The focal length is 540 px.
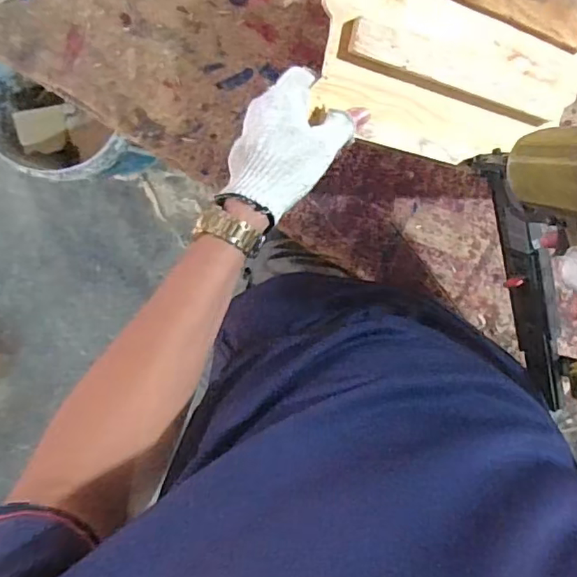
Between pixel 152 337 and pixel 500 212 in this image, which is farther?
pixel 500 212

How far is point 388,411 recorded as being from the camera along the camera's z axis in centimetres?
33.4

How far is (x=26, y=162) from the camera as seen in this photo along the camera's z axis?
3.463 ft

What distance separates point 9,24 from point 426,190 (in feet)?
1.501

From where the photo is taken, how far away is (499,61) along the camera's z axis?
1.639 feet

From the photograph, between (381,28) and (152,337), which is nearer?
(152,337)

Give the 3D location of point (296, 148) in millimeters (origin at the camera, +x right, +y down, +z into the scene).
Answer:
(9, -109, 420)

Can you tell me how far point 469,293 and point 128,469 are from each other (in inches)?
15.12

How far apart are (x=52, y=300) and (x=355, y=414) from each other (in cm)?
122.1

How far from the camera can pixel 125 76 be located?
0.589 meters

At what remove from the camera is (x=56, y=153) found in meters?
1.142

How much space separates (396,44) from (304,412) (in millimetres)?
323

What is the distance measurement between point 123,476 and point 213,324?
117 mm

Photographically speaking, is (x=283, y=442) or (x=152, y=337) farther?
(x=152, y=337)

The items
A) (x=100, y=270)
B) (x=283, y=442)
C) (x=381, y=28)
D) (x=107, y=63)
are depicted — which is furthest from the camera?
(x=100, y=270)

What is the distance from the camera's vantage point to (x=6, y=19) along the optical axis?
23.19 inches

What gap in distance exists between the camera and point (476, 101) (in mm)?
501

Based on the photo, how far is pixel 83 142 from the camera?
116.5 centimetres

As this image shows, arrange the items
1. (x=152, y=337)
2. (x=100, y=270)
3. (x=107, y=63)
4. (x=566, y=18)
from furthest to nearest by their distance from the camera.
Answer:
(x=100, y=270) → (x=107, y=63) → (x=566, y=18) → (x=152, y=337)

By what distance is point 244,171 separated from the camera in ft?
1.376

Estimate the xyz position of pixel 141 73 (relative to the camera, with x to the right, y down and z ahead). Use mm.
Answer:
(-148, -225, 588)

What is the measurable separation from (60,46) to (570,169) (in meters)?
0.511

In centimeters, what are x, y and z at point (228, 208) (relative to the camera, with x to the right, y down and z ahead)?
(-4.2, -6.0, 41.2)
